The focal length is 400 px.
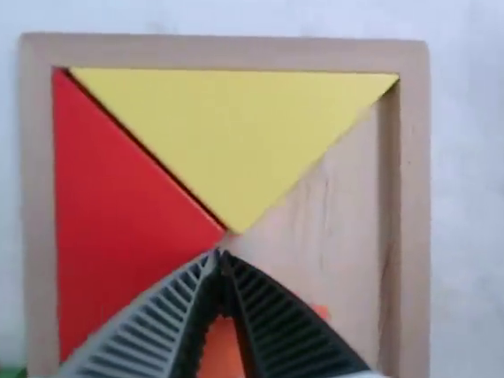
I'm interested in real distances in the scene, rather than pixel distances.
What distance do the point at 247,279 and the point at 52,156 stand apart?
68mm

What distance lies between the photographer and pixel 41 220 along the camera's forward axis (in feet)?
0.392

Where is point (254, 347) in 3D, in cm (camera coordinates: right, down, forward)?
(0.0, 3.5, 8.8)

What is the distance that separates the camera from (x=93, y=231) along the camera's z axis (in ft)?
0.390

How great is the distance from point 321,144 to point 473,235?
0.058 meters

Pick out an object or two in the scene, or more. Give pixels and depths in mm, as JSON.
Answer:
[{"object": "tray", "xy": [226, 49], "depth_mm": 120}]

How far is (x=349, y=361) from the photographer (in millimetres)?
82

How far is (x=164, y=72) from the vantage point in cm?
11.9

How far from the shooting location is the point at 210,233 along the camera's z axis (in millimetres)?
120

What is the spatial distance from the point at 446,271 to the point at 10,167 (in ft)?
0.458

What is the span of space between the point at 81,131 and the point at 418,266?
0.111 m

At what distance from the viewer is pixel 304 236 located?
0.127m

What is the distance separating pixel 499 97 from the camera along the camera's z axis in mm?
129

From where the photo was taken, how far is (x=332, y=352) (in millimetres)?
84

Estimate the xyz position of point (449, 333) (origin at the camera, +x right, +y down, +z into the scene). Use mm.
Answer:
(64, 46, 130)
